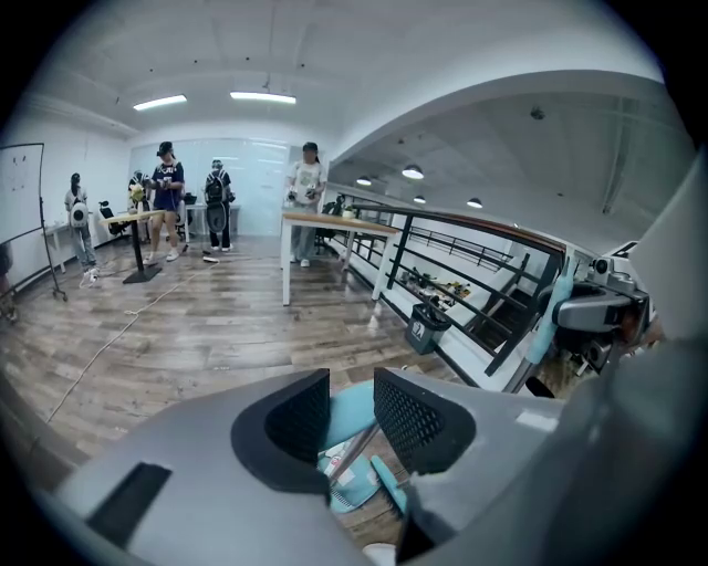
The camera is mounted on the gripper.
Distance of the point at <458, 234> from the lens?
637.8 centimeters

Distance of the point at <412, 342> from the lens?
120.7 centimeters

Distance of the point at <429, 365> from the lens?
104.0 centimeters

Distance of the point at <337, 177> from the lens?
617.2 centimeters

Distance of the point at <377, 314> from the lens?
153.7 centimeters

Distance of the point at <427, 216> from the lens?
136.1 centimeters

